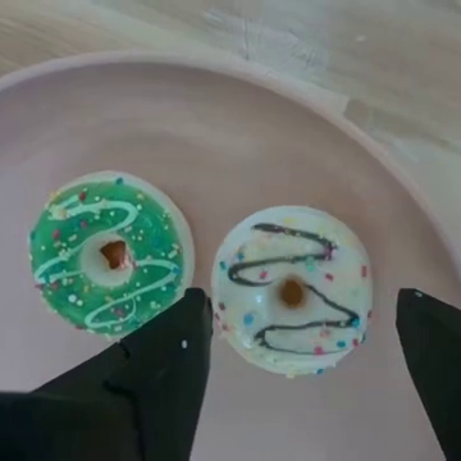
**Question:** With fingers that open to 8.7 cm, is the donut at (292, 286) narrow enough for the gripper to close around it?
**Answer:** yep

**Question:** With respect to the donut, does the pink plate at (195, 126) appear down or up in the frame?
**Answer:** up

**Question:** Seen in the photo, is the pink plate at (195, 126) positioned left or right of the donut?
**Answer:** left

